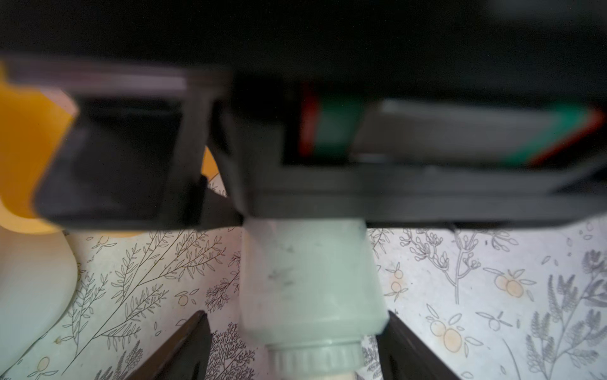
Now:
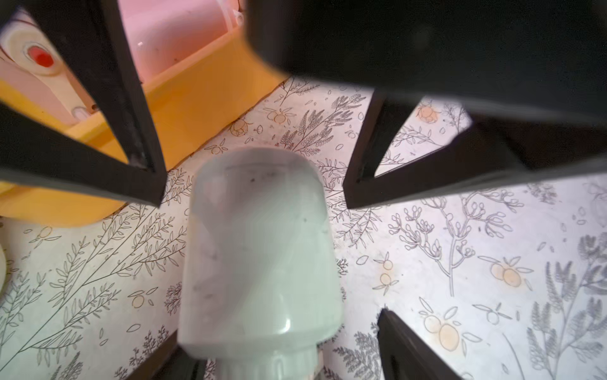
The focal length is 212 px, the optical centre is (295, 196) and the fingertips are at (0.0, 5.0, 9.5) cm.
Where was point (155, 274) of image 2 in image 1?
[195, 277]
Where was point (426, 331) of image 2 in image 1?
[432, 334]
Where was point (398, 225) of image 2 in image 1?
[408, 238]
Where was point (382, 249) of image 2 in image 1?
[393, 259]
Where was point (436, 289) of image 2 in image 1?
[443, 297]
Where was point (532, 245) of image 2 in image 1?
[537, 258]
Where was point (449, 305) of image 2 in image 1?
[454, 312]
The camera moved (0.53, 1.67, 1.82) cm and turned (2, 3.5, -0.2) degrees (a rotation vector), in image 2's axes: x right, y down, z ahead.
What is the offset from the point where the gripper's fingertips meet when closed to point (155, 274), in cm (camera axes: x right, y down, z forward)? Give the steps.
Match in image 1: (195, 277)
Lens distortion: small
Without the rotation = (195, 277) rotated by (-2, -3.5, 0.2) degrees = (177, 288)
Shift in x = 177 − 155 = 22 px
Pixels from centre = 177 − 295 = -118 px
Depth = (focal length × move right − pixels from centre × move ahead) ÷ shift = (212 × 0.53 − (-118) × 1.82) ÷ 22 = (112.36 − (-214.76)) ÷ 22 = 327.12 ÷ 22 = 14.9 cm
Right of the camera ≈ -9.9 cm
Down from the camera ≈ 5.1 cm
Offset = (right, down, depth) − fingertips = (-9.9, 5.1, 14.9) − (0.0, 5.0, 9.5) = (-9.9, 0.1, 5.4) cm
Between the fingers? no
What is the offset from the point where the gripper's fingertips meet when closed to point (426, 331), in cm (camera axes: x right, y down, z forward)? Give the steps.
Match in image 1: (432, 334)
Lens distortion: small
Without the rotation = (432, 334) rotated by (-2, -3.5, 0.2) degrees = (417, 340)
Shift in x = 417 − 426 = -9 px, too small to triangulate
Depth by eye ≈ 12.0 cm
Right of the camera ≈ 7.5 cm
Down from the camera ≈ 7.1 cm
Offset = (right, down, depth) − fingertips = (7.5, 7.1, 12.0) − (0.0, 5.0, 9.5) = (7.5, 2.1, 2.5) cm
Between the fingers? no
